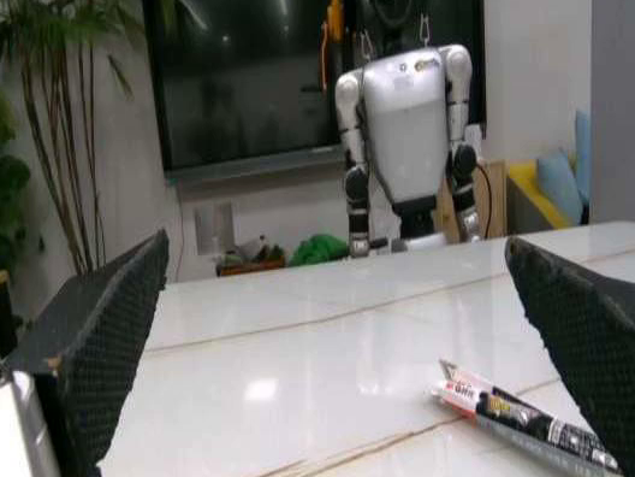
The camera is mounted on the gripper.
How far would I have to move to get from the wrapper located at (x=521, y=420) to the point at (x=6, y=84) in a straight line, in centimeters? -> 274.7 centimeters.
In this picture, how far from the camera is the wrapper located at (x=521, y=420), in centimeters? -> 33.4 centimeters.
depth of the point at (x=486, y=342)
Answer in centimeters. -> 51.1 centimeters.
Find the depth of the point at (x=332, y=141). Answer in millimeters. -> 2264 millimeters.
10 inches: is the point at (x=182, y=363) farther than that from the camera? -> Yes.
